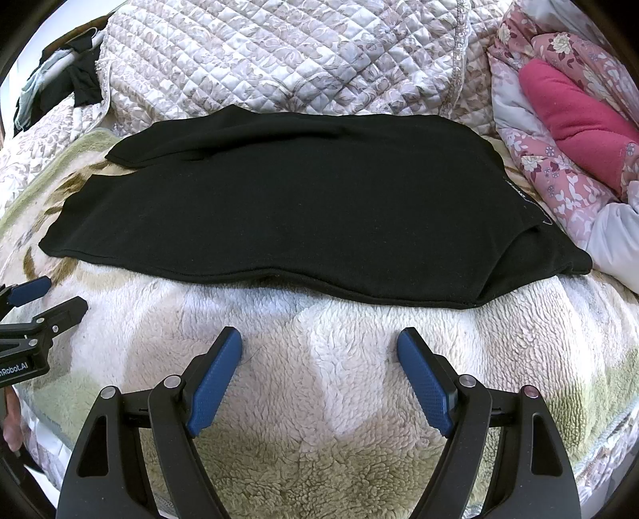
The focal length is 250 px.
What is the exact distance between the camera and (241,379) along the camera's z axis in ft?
0.332

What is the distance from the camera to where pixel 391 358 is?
0.106 metres

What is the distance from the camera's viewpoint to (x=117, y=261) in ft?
0.462

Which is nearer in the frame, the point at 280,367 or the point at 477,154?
the point at 280,367

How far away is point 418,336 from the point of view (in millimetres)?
99

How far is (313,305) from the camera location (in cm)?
12.6

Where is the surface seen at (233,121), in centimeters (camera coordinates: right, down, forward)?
(-12.5, -21.6, 30.3)

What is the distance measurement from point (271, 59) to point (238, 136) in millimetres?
226

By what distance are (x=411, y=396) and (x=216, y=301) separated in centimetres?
11.1

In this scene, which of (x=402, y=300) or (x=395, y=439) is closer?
(x=395, y=439)

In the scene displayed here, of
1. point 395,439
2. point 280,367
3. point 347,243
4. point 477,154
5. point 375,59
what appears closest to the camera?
point 395,439

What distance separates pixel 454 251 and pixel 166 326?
173mm

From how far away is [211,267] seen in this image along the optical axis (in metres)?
0.132

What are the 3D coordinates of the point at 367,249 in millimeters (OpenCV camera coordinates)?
(28, -10, 135)

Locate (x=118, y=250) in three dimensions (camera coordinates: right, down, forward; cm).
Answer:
(-15.8, -1.4, 14.7)

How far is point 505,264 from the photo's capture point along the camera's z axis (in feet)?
0.403

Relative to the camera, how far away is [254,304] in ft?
0.420

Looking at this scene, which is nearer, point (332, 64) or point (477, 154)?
point (477, 154)

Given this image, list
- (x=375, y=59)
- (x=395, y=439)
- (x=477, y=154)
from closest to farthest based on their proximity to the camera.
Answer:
(x=395, y=439)
(x=477, y=154)
(x=375, y=59)

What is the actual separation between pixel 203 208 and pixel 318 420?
0.522 feet

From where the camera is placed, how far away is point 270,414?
0.299ft

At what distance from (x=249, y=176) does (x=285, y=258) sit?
105mm

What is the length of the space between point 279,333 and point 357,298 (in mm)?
42
